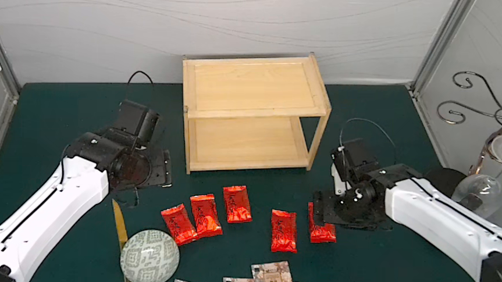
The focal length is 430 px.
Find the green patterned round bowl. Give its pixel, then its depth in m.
(150, 257), 0.903 m
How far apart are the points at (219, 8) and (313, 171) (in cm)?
46.8
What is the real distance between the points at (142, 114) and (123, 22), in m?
0.513
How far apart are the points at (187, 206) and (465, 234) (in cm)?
58.5
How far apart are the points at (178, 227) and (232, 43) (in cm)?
53.5
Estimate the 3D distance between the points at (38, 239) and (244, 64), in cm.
65.3
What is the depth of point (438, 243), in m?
0.552
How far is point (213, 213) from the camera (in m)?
0.962
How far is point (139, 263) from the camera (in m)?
0.889
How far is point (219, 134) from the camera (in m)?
1.112
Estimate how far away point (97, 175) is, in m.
0.554
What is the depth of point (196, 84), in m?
0.956
